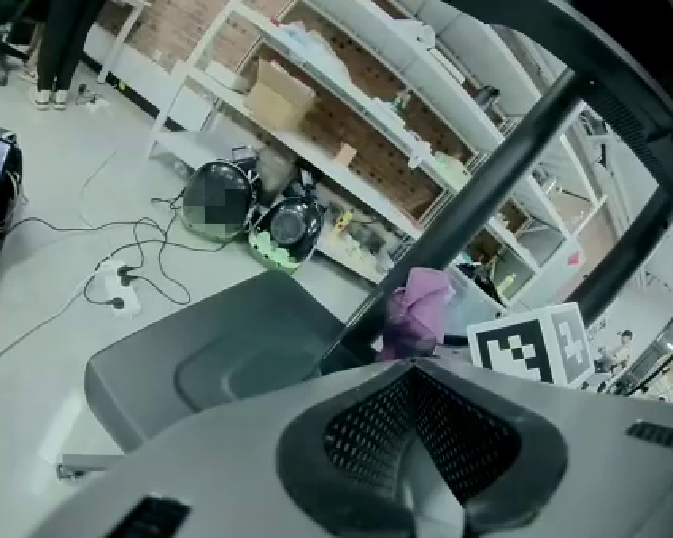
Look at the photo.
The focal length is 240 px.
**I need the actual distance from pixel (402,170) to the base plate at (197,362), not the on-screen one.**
208 cm

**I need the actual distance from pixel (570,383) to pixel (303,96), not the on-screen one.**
137 cm

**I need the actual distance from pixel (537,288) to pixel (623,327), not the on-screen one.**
332 cm

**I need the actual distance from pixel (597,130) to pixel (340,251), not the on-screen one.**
283 cm

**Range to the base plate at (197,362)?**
17 cm

